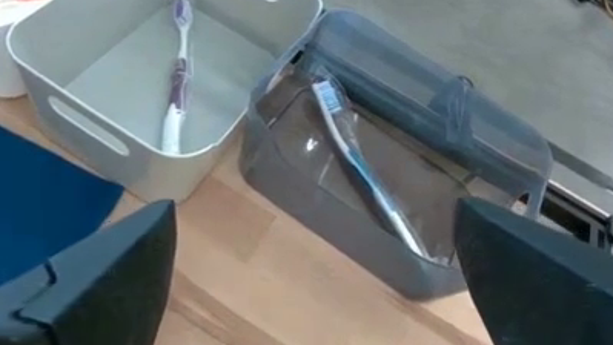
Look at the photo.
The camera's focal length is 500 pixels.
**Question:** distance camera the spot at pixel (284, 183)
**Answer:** 33.8 cm from the camera.

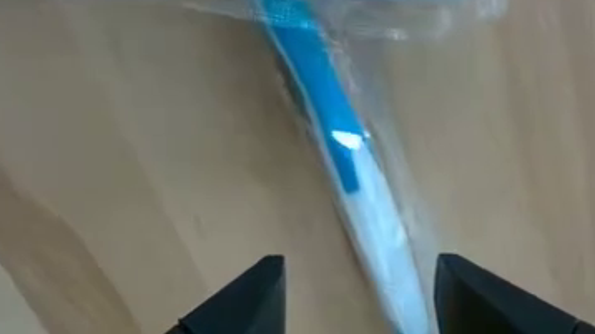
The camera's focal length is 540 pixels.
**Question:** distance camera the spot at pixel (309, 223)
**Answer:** 13.8 cm from the camera.

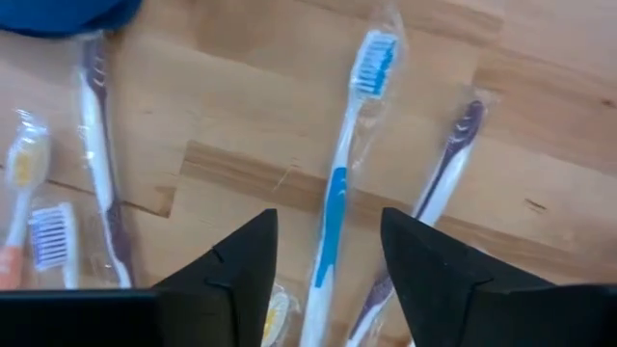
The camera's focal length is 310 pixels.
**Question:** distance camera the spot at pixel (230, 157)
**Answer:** 15.9 cm from the camera.

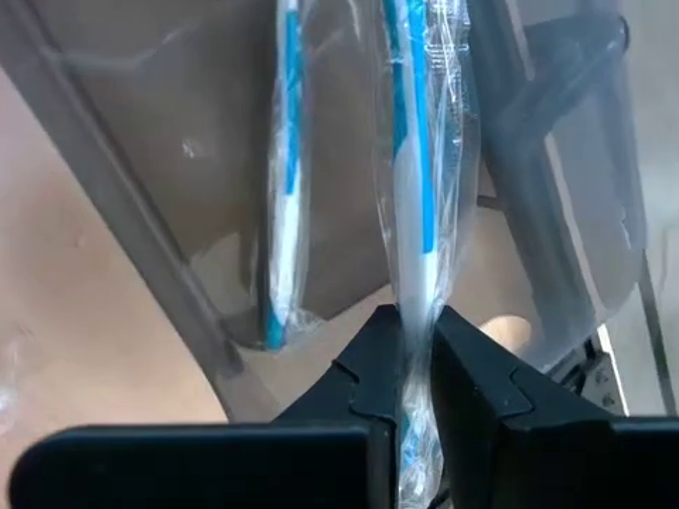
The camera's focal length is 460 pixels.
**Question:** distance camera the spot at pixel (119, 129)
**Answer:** 15.0 cm from the camera.

